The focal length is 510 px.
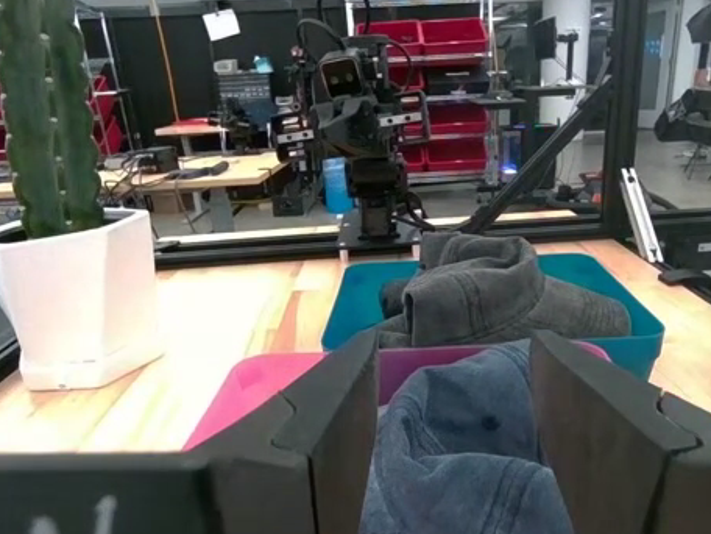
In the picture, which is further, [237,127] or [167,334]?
[237,127]

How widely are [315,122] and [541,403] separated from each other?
539 millimetres

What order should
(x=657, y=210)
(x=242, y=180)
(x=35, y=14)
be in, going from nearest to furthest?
(x=35, y=14) < (x=657, y=210) < (x=242, y=180)

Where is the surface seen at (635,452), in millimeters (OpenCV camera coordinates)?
(36, 24, 61)

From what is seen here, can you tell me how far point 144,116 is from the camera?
470.4 centimetres

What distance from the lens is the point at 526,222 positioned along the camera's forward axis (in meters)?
0.835

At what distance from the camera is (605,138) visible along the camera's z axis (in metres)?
0.744

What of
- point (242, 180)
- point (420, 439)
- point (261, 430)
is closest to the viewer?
point (261, 430)

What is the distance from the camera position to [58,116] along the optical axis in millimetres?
470

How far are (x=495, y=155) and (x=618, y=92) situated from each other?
313.6 cm

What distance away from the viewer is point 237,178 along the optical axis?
2172 mm

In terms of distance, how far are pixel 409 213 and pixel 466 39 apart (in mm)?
3704

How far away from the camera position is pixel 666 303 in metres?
0.537

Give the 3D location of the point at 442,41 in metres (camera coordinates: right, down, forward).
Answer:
(0.714, -1.843, 4.069)

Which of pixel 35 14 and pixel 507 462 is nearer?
pixel 507 462

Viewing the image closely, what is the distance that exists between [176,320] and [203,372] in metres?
0.144

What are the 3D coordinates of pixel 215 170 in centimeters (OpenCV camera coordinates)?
(-61.7, -43.0, 234.6)

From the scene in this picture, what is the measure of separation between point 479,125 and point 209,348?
3687 mm

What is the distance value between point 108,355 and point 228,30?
4486 millimetres

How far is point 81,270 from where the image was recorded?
46.5 centimetres

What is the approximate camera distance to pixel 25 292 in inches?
18.24

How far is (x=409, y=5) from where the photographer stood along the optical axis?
4.264 m

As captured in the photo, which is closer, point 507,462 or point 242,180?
point 507,462
